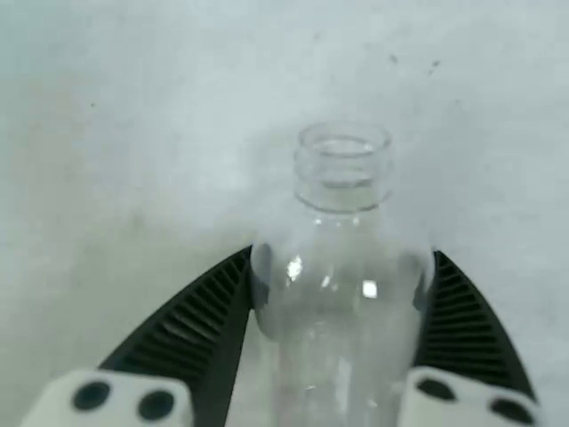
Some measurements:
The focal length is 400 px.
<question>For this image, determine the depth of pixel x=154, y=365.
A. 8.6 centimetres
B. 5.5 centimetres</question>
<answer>A</answer>
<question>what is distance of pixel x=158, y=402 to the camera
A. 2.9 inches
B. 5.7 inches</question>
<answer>A</answer>
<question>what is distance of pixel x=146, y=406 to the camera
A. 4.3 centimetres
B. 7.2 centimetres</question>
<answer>B</answer>
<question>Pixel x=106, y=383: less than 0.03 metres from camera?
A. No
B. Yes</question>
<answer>A</answer>
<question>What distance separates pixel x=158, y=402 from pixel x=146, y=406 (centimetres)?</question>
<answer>0.2 centimetres</answer>
